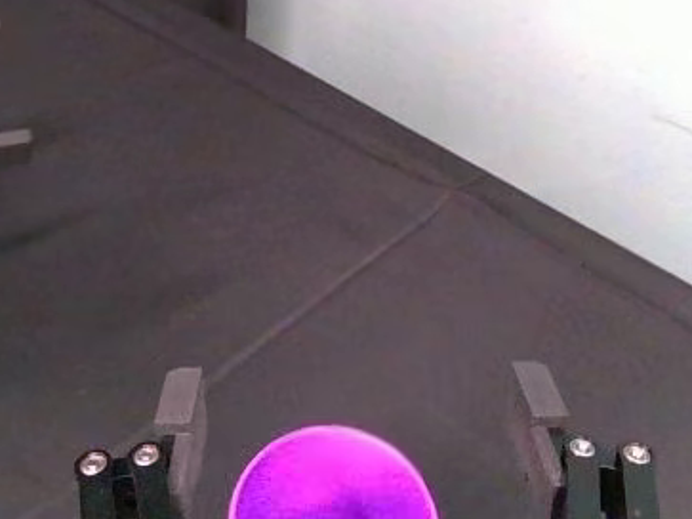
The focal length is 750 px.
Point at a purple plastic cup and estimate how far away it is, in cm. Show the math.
Location: (325, 485)
Edges: (232, 500), (421, 479)
Size in pixels = √((421 - 232)² + (500 - 479)²) = 190 px
Actual size ≈ 6.4 cm
Depth = focal length · actual size / size in pixels = 750 · 6.4 / 190 = 25.3 cm
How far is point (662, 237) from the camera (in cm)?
75.6
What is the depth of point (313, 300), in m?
0.429
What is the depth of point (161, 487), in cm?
14.6
